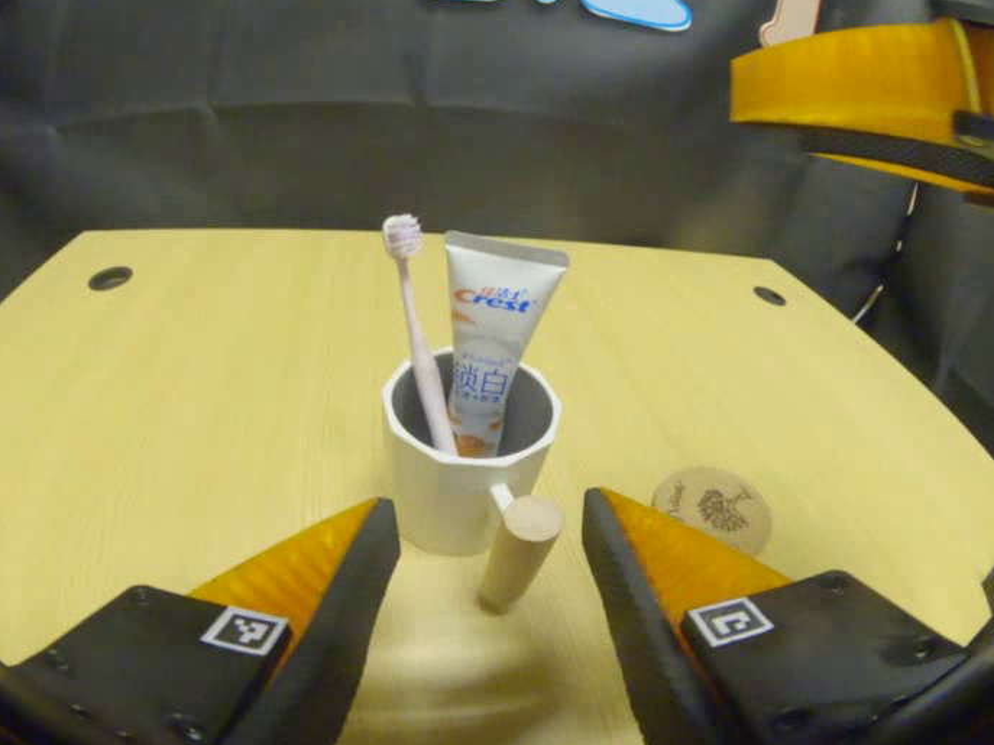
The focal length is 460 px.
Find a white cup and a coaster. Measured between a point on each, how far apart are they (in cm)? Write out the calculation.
White cup: at (443, 483), depth ~ 18.8 cm
Coaster: at (706, 498), depth ~ 27.8 cm
Offset in the image plane ~ 18.9 cm
Depth offset = 27.8 - 18.8 = 9.0 cm
Straight-line distance = sqrt(offset in the image plane**2 + depth offset**2) = sqrt(18.9**2 + 9.0**2) = 20.9 cm
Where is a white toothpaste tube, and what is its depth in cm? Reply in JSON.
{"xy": [501, 274], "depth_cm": 18.8}
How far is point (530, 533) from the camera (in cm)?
14.6
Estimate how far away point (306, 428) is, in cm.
29.9
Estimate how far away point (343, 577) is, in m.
0.091
